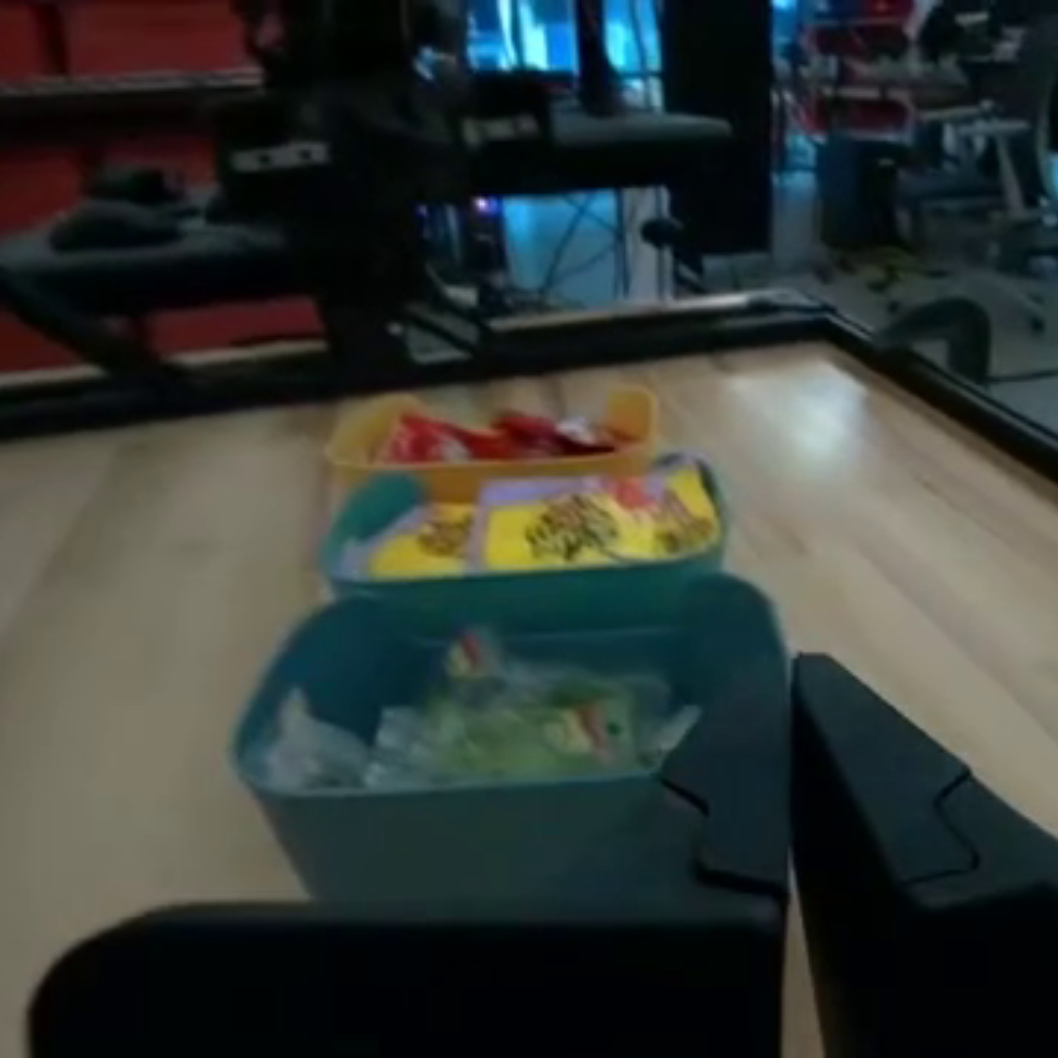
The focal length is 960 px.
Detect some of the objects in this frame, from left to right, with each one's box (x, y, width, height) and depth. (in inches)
- teal plastic bin: [232, 573, 556, 329]; 12.7 in
- clear plastic candy wrapper: [264, 632, 435, 159]; 11.4 in
- teal plastic bin: [320, 461, 412, 174]; 13.2 in
- yellow plastic bin: [326, 385, 332, 118]; 18.7 in
- yellow candy bag: [364, 505, 112, 74]; 15.1 in
- yellow candy bag: [479, 461, 241, 112]; 15.4 in

